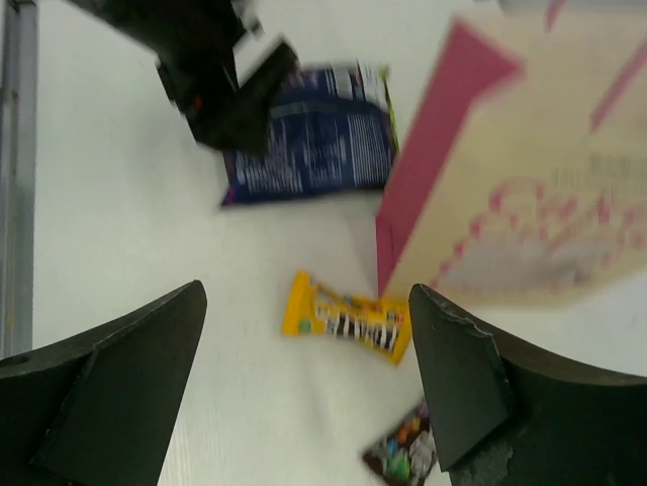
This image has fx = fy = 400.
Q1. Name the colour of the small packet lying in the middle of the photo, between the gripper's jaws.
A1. The small packet in the middle is yellow.

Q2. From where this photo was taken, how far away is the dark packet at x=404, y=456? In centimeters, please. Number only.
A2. 35.9

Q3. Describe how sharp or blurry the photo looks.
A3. The photo is rather blurry, so the print on the packets is hard to read.

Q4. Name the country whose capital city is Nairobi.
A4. Nairobi is the capital of Kenya.

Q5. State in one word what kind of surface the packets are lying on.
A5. Table

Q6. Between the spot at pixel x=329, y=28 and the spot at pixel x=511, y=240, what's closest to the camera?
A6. spot at pixel x=511, y=240

